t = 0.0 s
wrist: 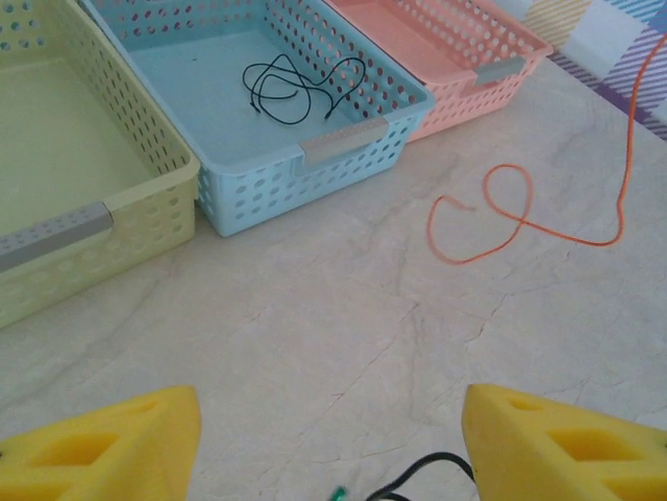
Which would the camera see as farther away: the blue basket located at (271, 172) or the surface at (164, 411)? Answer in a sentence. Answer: The blue basket located at (271, 172) is deeper.
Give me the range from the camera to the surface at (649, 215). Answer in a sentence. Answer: It's roughly 443 mm from the lens.
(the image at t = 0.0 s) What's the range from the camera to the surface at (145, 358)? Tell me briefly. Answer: About 262 mm.
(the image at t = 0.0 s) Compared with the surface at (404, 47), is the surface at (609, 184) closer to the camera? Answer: Yes
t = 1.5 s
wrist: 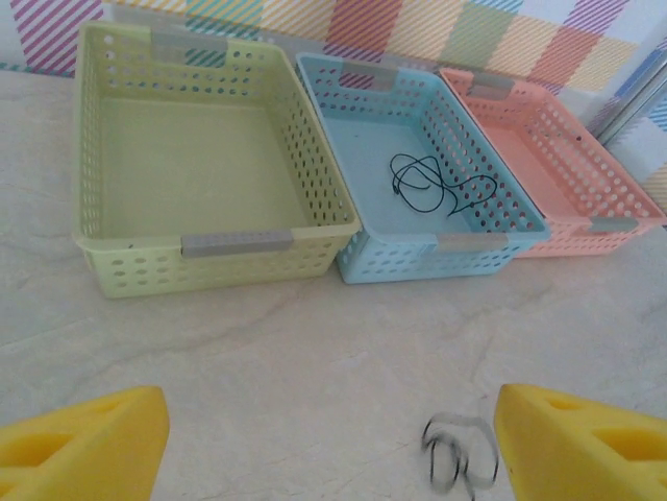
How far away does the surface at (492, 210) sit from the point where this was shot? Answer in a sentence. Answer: The surface at (492, 210) sits about 469 mm away.
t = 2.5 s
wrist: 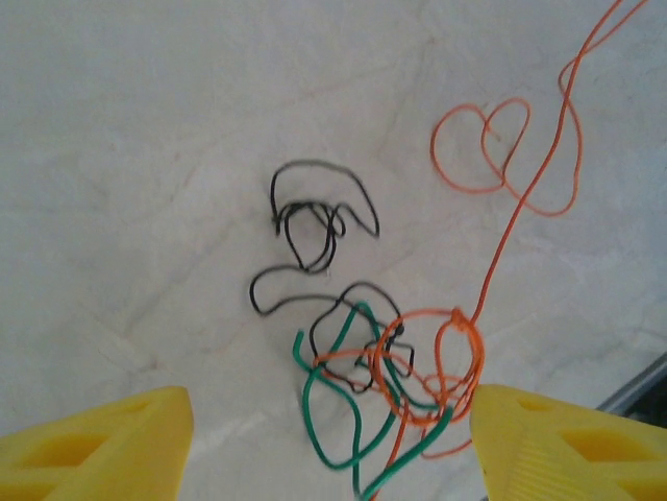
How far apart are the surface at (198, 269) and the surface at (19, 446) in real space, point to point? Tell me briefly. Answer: approx 114 mm
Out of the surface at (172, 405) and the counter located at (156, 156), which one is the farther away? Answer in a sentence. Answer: The counter located at (156, 156) is more distant.
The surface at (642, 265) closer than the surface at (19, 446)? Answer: No
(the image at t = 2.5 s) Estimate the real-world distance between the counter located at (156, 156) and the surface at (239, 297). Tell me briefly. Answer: About 70 mm, straight-line.
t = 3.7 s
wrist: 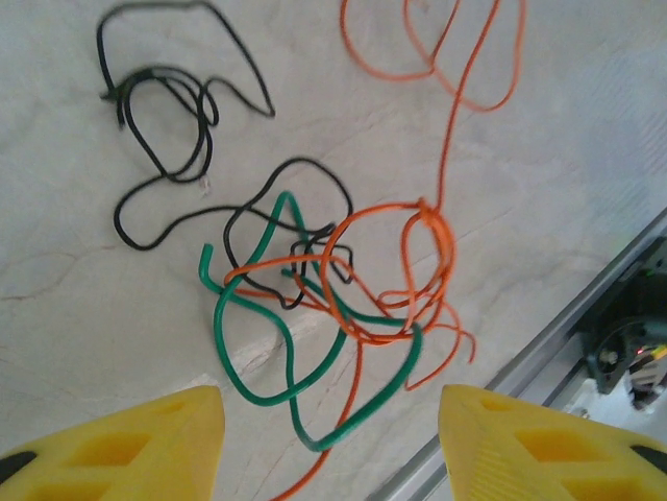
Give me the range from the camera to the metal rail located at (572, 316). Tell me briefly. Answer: 313 mm or so.
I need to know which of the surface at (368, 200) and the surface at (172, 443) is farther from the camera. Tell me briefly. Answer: Farther: the surface at (368, 200)
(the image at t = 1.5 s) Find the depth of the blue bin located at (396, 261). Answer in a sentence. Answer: It's roughly 375 mm from the lens.
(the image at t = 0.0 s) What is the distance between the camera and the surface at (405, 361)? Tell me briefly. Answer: About 294 mm.
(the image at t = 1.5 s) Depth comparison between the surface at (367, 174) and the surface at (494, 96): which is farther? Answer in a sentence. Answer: It would be the surface at (494, 96).
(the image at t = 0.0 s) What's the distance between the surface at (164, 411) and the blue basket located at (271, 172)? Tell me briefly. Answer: Roughly 229 mm.
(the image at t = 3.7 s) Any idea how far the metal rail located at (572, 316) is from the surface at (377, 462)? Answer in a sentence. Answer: My estimate is 207 mm.
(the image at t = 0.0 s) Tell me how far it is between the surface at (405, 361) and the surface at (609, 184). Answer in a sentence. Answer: They're about 350 mm apart.
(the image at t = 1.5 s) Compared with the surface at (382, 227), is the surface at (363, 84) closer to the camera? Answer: No
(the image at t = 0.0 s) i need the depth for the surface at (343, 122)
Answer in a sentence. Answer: I'd say 432 mm.
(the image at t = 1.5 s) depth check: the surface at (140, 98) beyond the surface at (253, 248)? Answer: Yes
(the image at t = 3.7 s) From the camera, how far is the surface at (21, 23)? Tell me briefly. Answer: 119 mm.
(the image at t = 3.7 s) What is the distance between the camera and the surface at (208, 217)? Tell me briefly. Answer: Roughly 151 mm.
